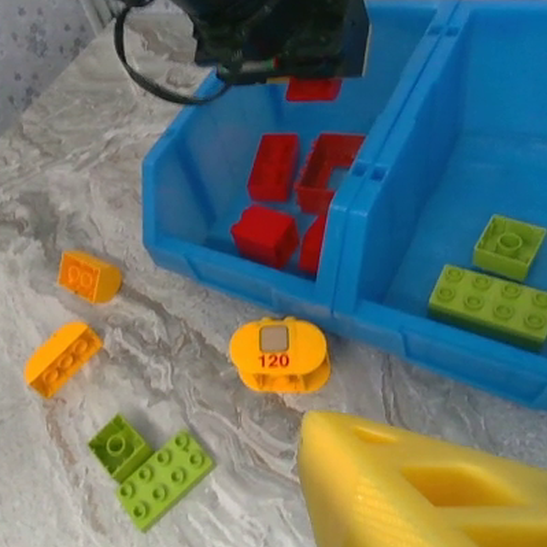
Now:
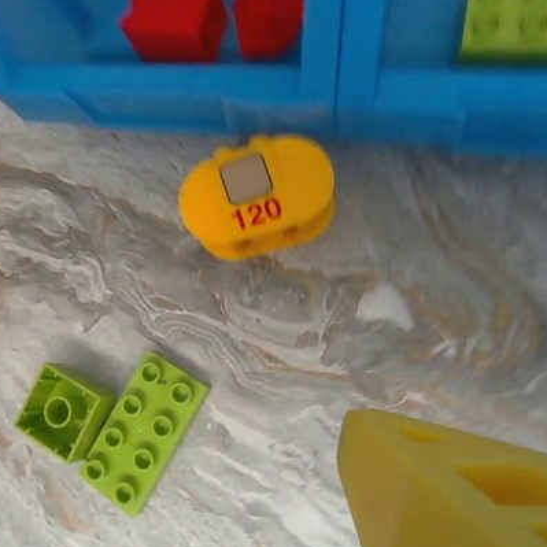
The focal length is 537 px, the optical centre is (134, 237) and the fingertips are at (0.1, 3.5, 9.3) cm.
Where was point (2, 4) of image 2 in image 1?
[166, 201]
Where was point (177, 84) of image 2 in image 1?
[248, 272]
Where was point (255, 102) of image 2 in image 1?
[288, 295]
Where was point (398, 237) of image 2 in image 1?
[363, 408]
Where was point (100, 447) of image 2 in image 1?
[134, 478]
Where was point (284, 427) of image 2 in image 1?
[254, 506]
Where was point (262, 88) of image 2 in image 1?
[294, 288]
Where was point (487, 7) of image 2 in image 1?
[449, 284]
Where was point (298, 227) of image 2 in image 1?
[297, 377]
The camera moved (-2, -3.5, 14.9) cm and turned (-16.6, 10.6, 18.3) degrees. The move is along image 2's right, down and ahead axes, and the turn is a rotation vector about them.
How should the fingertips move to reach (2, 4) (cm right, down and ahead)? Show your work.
In image 1: (166, 201)
Lens distortion: small
Without the rotation = (166, 201) rotated by (16.6, -10.6, -18.3) degrees = (26, 46)
Disparity in y = 46 - 4 = 42 px
Pixels from centre = 46 - 237 = -191 px
Depth = (focal length × move down - pixels from centre × move ahead) / disparity = (537 × (-3.5) - (-191) × 14.9) / 42 = (-1879.5 - (-2845.9)) / 42 = 966.4 / 42 = 23.0 cm
Right of the camera = (x - centre x) × depth / focal length = (2 - 134) × 23.0 / 537 = -5.7 cm
Down from the camera = (y - centre y) × depth / focal length = (4 - 237) × 23.0 / 537 = -10.0 cm
Offset = (right, down, depth) - fingertips = (-5.7, -10.0, 23.0) - (0.1, 3.5, 9.3) = (-5.8, -13.5, 13.7) cm
Between the fingers? no
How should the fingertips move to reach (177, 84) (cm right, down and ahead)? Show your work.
In image 1: (248, 272)
Lens distortion: small
Without the rotation = (248, 272) rotated by (16.6, -10.6, -18.3) degrees = (130, 95)
Disparity in x = 130 - 177 = -47 px
Pixels from centre = 130 - 134 = -4 px
Depth = (focal length × move right - pixels from centre × move ahead) / disparity = (537 × (-2) - (-4) × 14.9) / (-47) = (-1074 - (-59.6)) / (-47) = -1014.4 / (-47) = 21.6 cm
Right of the camera = (x - centre x) × depth / focal length = (177 - 134) × 21.6 / 537 = 1.7 cm
Down from the camera = (y - centre y) × depth / focal length = (84 - 237) × 21.6 / 537 = -6.2 cm
Offset = (right, down, depth) - fingertips = (1.7, -6.2, 21.6) - (0.1, 3.5, 9.3) = (1.6, -9.7, 12.3) cm
Between the fingers? no
